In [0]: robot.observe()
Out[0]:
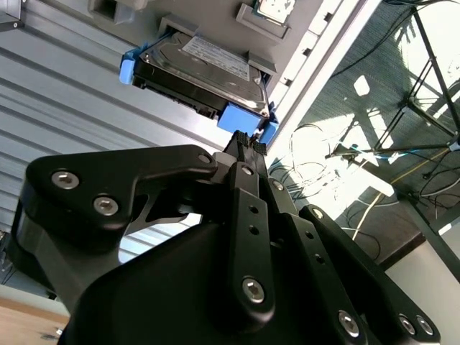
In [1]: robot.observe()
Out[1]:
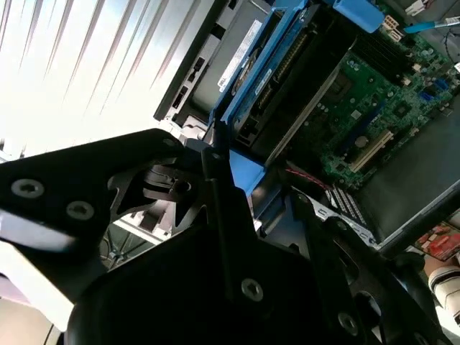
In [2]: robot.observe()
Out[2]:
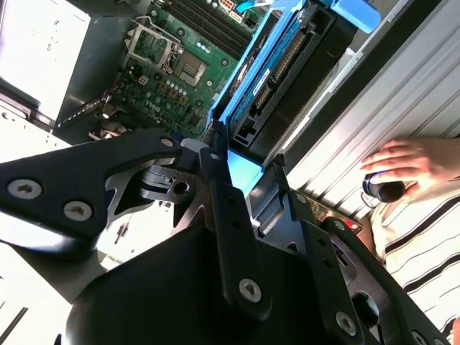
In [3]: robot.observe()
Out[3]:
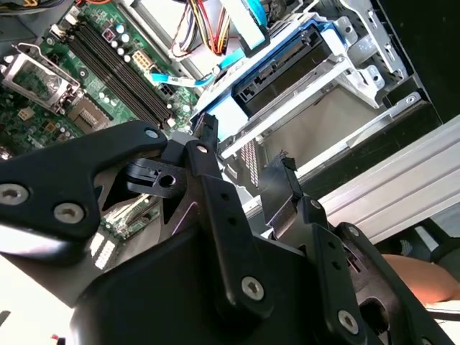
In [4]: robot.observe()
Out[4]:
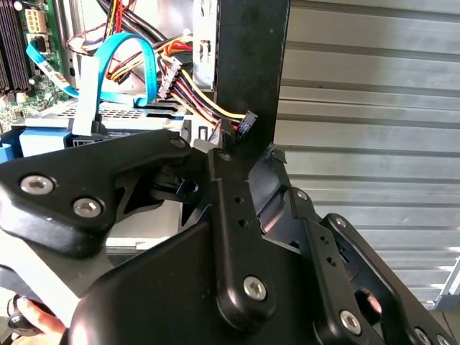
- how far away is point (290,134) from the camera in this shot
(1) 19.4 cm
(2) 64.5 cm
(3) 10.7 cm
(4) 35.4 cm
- (4)
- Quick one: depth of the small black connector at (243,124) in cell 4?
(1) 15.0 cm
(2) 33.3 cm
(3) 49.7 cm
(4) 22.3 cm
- (1)
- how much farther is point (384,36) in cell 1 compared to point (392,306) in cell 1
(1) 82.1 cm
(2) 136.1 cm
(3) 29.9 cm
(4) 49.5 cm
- (3)
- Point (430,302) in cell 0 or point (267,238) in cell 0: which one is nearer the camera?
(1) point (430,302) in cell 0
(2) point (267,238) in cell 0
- (2)
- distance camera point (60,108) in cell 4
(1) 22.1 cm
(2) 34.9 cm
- (1)
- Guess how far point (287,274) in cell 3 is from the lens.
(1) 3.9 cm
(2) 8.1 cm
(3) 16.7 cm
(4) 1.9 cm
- (2)
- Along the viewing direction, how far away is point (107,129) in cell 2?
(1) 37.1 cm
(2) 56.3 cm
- (1)
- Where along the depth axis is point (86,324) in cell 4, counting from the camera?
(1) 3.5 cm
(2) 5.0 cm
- (2)
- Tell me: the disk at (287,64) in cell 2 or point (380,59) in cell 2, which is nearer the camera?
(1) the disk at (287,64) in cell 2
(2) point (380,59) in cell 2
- (1)
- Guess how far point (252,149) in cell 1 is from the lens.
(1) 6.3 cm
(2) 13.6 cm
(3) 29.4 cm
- (2)
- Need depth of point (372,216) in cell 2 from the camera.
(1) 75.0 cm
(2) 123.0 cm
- (1)
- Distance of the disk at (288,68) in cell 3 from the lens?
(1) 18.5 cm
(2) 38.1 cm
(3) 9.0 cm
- (1)
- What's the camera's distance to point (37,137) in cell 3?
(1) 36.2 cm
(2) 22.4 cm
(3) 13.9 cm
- (1)
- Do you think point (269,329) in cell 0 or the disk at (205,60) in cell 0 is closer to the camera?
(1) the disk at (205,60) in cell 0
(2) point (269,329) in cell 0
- (2)
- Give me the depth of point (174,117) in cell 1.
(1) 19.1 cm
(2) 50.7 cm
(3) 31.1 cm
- (3)
